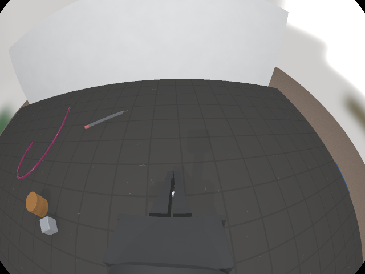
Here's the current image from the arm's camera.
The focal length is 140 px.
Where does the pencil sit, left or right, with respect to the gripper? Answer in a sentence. To line up with the pencil, the gripper must shift left.
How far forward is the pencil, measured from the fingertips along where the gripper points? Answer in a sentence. Along where the gripper points, the separation between its tips and the pencil is 134 millimeters.
